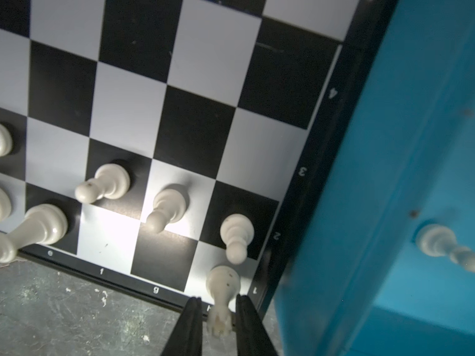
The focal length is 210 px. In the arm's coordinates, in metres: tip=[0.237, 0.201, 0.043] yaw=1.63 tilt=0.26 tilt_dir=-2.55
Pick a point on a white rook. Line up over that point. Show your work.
White rook: pixel (221, 285)
Where the gripper would land: (215, 306)
Gap right in the image ≈ 0.001 m
Gap up in the image ≈ 0.004 m
Image right, in the arm's axes = (cos(yaw), sin(yaw)) = (cos(1.63), sin(1.63)) = (-0.059, 0.998)
Image up, in the arm's axes = (-sin(yaw), cos(yaw)) = (-0.998, -0.059)
Move = gap right × image right + gap up × image up = 0.001 × (-0.059, 0.998) + 0.004 × (-0.998, -0.059) = (-0.004, 0.001) m
Goal = tip + move = (0.237, 0.201) + (-0.004, 0.001) = (0.233, 0.202) m
Distance to move = √((-0.004)² + 0.001²) = 0.004 m
Lined up before moving (within 0.02 m)? 0.004 < 0.02, so yes
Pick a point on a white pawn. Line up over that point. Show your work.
White pawn: pixel (444, 247)
Where the gripper would land: (215, 306)
Gap right in the image ≈ 0.107 m
Gap up in the image ≈ 0.022 m
Image right, in the arm's axes = (cos(yaw), sin(yaw)) = (cos(1.63), sin(1.63)) = (-0.059, 0.998)
Image up, in the arm's axes = (-sin(yaw), cos(yaw)) = (-0.998, -0.059)
Move = gap right × image right + gap up × image up = 0.107 × (-0.059, 0.998) + 0.022 × (-0.998, -0.059) = (-0.028, 0.105) m
Goal = tip + move = (0.237, 0.201) + (-0.028, 0.105) = (0.209, 0.306) m
Distance to move = √((-0.028)² + 0.105²) = 0.109 m
Lined up before moving (within 0.02 m)? 0.109 ≥ 0.02, so no
